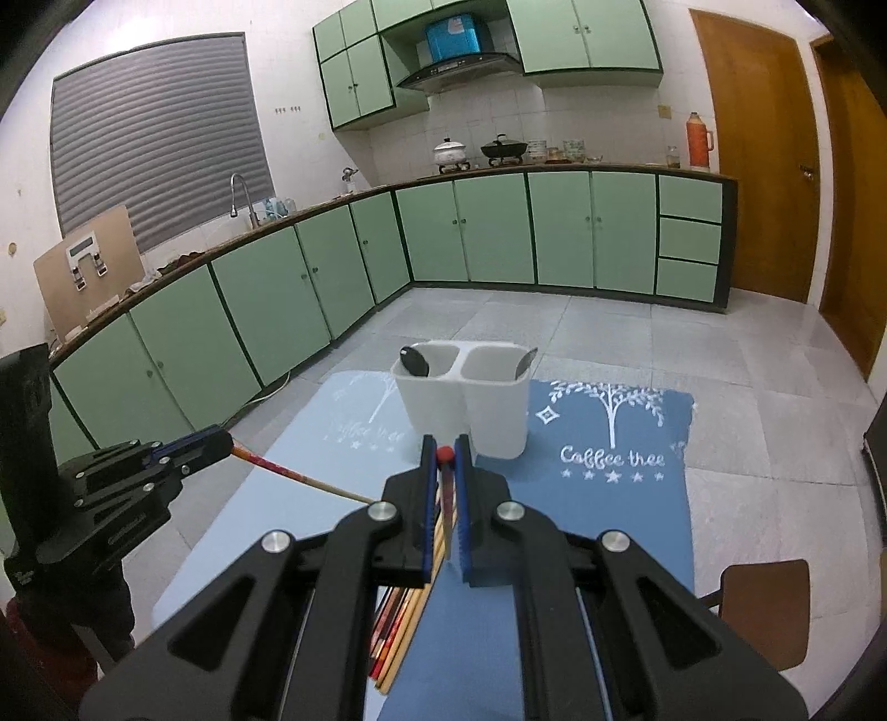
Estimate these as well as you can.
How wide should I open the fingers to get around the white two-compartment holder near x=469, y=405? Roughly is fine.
144mm.
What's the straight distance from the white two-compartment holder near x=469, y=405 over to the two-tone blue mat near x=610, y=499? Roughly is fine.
193mm.
